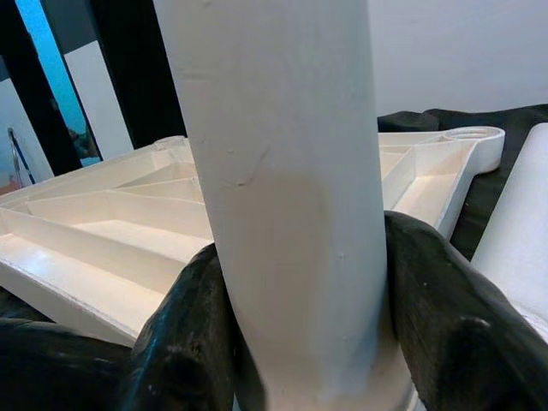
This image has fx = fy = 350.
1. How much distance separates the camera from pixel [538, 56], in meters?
The depth is 0.483 m.
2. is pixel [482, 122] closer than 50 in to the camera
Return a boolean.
true
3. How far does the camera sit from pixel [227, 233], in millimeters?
About 67 mm from the camera.
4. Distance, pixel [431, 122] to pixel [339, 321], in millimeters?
Looks like 576 mm.
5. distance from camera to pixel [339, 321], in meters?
It's 0.067 m away.
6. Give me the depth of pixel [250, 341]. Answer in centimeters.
Pixel [250, 341] sits about 7.2 cm away.
